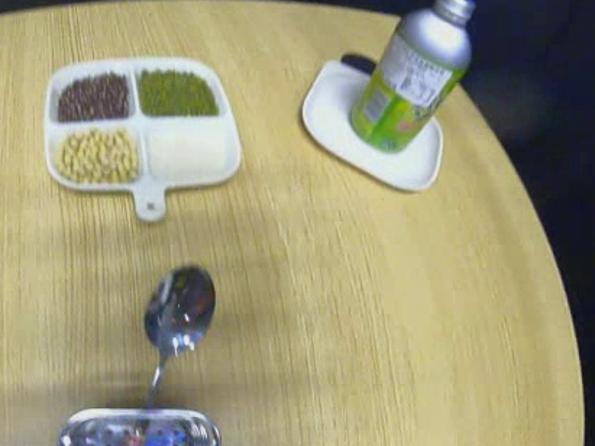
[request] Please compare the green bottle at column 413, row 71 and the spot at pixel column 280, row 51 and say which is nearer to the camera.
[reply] the green bottle at column 413, row 71
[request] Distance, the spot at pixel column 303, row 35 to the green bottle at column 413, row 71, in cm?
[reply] 23.1 cm
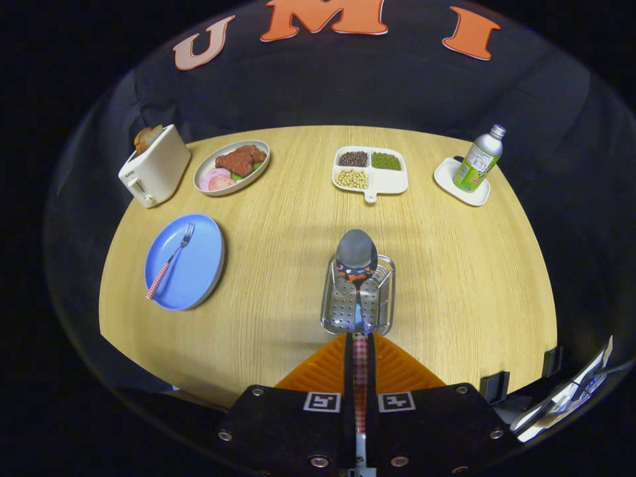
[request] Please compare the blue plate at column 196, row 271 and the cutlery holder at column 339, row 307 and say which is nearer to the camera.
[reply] the cutlery holder
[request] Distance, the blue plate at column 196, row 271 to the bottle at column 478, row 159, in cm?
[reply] 56.9 cm
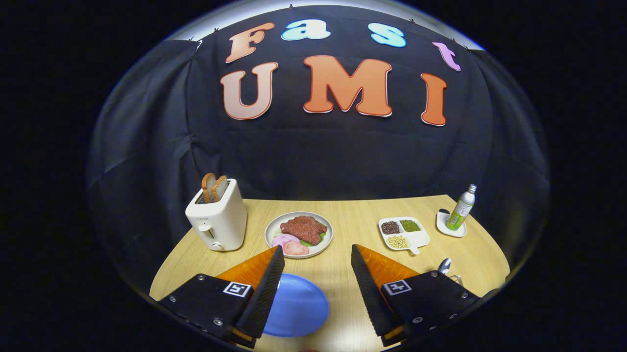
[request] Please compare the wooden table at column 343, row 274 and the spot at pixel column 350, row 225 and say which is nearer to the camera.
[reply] the wooden table at column 343, row 274
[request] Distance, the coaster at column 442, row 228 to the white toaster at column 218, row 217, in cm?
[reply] 67.9 cm
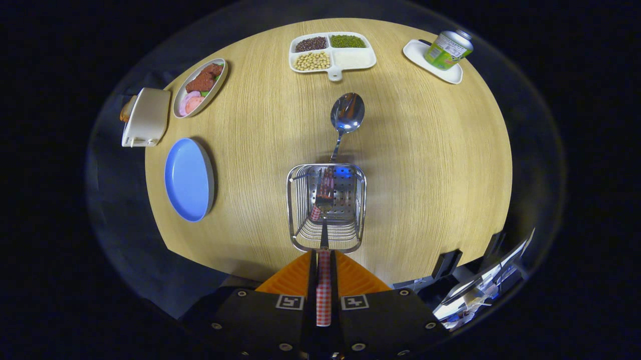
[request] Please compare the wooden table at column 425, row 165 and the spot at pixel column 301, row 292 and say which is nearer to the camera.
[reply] the spot at pixel column 301, row 292
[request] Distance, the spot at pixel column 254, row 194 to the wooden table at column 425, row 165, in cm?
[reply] 29.5 cm
